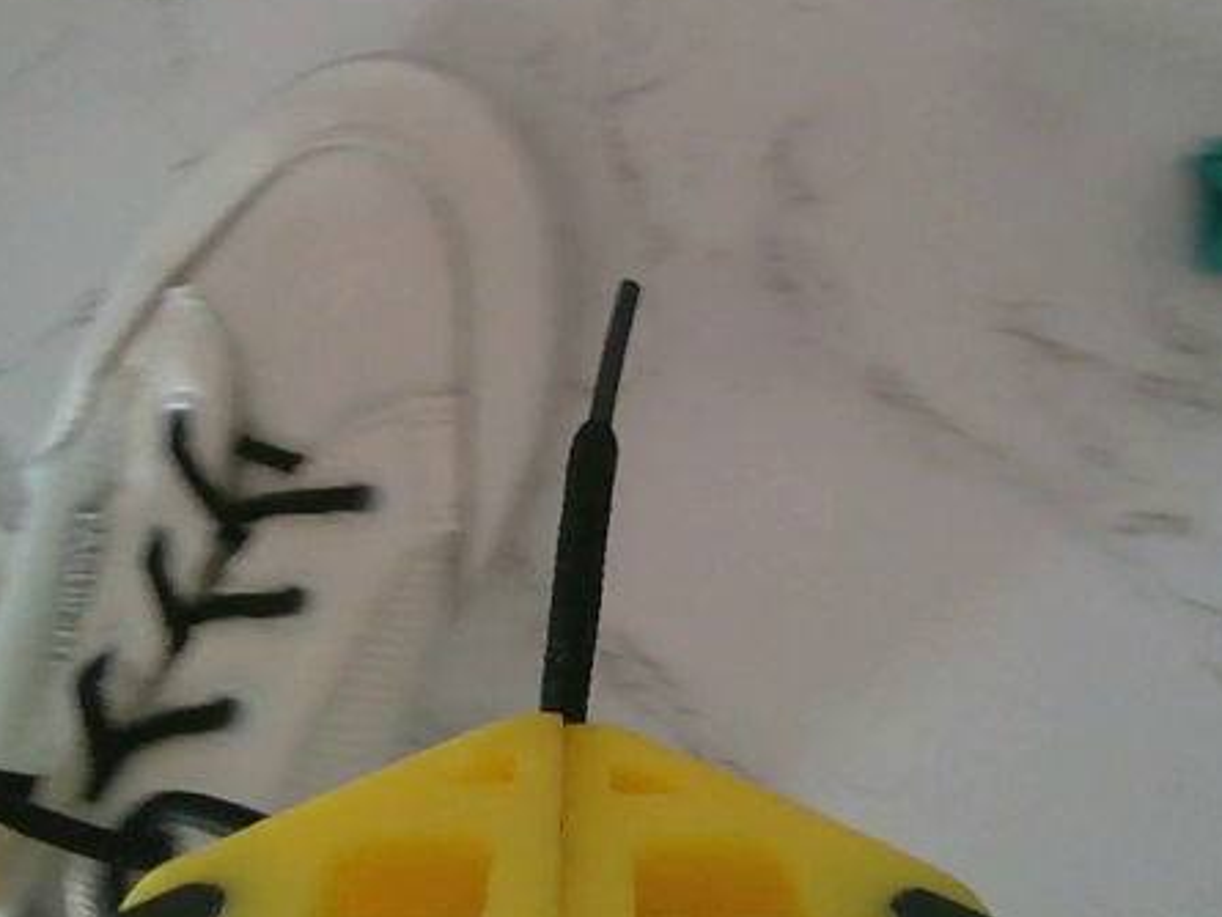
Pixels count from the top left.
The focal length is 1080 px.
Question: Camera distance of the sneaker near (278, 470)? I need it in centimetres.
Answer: It's about 17.6 centimetres away.

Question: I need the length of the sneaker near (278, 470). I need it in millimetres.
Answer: I make the sneaker near (278, 470) about 127 millimetres.

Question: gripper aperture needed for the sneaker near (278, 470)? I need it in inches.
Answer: roughly 3.2 inches

